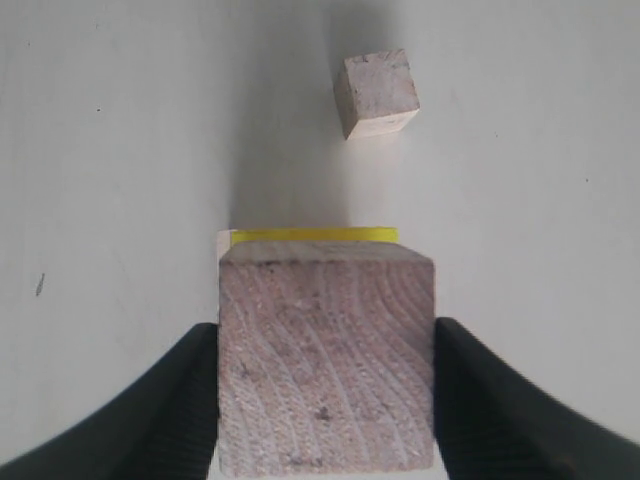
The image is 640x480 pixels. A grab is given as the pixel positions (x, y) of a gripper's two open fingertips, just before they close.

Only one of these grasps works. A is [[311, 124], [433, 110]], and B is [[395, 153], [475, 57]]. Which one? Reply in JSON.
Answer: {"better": "A", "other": "slips"}

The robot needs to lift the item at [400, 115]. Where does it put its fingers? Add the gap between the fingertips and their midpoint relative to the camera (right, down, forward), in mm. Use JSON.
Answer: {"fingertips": [[365, 39], [378, 169]], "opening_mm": 88, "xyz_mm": [35, -77, 322]}

